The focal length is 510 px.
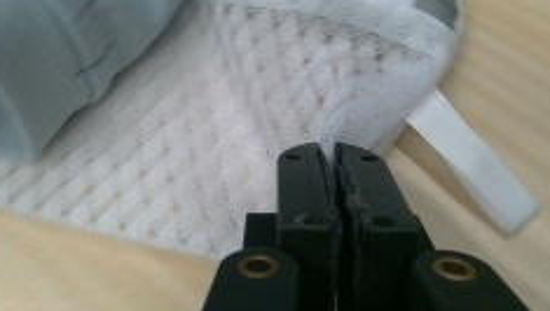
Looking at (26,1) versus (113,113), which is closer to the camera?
(26,1)

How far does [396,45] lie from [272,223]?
2.03 inches

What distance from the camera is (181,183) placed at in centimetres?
10.3

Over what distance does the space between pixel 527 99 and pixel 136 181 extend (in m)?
0.093

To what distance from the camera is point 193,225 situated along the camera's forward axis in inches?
3.85

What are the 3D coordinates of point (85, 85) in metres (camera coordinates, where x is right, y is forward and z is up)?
(-0.039, 0.105, 0.015)

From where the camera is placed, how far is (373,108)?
0.339ft

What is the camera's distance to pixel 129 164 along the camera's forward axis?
0.351ft

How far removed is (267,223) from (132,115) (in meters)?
0.049

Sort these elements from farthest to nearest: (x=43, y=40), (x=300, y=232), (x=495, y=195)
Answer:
1. (x=495, y=195)
2. (x=43, y=40)
3. (x=300, y=232)

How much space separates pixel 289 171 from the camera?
0.289ft

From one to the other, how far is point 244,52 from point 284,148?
0.092ft

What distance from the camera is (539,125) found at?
0.120 meters

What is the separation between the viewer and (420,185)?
115mm

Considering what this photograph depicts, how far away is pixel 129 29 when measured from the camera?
0.107 m

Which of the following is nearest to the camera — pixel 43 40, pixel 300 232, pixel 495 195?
pixel 300 232

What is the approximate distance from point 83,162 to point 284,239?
0.185 ft

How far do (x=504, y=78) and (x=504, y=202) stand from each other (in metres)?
0.032

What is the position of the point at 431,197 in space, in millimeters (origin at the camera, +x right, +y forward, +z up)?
(35, 115, -10)

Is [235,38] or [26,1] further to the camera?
[235,38]

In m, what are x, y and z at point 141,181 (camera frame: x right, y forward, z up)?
(-0.027, 0.104, -0.005)

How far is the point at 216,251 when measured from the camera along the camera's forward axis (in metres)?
0.096
